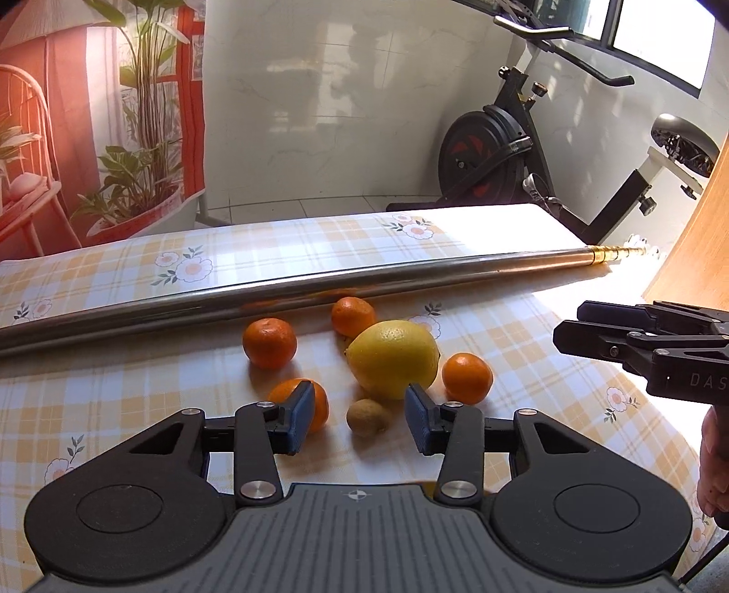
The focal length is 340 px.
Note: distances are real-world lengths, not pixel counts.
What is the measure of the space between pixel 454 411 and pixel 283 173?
135.6 cm

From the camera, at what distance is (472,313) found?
0.320 meters

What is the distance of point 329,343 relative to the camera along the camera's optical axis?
27.0cm

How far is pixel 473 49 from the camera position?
42.77 inches

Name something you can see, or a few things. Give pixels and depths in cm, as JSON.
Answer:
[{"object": "small brown fruit", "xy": [367, 417], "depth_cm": 20.6}, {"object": "checked tablecloth", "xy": [137, 365], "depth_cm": 22.1}, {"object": "big yellow lemon", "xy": [392, 358], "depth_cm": 21.3}, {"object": "exercise bike", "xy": [501, 150], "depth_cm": 100.4}, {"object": "long metal pole", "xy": [319, 287], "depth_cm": 28.0}]

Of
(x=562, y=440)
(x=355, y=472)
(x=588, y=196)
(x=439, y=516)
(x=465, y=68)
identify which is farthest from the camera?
(x=465, y=68)

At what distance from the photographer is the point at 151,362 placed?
0.740ft

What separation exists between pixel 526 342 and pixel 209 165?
1.235m

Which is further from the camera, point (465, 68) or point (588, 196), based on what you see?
point (465, 68)

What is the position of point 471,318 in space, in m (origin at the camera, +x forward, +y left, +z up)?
(0.314, -0.109, -0.010)

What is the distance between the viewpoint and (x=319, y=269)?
33.4 cm

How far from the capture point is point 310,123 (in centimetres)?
117.2

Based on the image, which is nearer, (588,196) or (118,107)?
(118,107)

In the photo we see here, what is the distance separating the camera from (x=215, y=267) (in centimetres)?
31.5

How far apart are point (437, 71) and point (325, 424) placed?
1.454m

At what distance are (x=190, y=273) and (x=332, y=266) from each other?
143 mm

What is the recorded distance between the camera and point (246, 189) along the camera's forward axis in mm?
1266

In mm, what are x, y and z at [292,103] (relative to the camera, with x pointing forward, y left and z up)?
(1087, 245, 759)
